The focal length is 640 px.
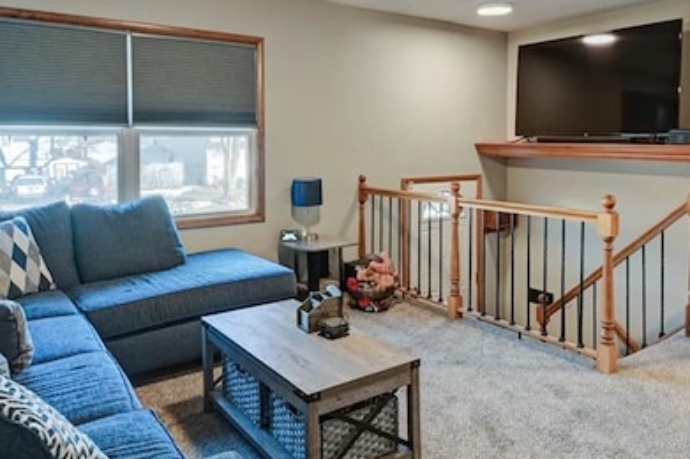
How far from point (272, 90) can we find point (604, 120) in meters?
2.69

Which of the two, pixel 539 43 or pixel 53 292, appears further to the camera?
pixel 539 43

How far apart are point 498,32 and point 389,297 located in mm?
3140

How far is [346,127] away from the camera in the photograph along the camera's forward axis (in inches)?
211

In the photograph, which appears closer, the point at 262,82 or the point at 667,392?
the point at 667,392

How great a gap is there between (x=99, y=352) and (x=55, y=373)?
274 mm

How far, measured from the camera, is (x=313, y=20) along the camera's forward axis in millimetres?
5123

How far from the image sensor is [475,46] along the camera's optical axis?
20.4 feet

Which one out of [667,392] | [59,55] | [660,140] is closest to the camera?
[667,392]

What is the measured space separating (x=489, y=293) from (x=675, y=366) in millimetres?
2980

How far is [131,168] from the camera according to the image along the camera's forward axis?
175 inches

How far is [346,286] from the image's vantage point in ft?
16.2

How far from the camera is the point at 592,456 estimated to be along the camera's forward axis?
98.8 inches

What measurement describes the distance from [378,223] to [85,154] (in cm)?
242

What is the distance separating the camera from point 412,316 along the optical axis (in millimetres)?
4626

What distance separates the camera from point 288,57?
16.4 ft

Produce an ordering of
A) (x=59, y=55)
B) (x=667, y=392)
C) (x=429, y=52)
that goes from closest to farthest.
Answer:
(x=667, y=392) → (x=59, y=55) → (x=429, y=52)

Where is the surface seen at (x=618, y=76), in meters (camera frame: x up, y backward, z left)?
(1.22, -5.12, -2.19)

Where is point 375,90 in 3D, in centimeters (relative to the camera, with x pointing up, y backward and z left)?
(117, -552, -26)

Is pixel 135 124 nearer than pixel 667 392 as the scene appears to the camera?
No

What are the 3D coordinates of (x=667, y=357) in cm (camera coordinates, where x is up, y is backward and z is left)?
(-75, -365, -190)

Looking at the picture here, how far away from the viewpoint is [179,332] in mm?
3510

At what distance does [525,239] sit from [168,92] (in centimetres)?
371
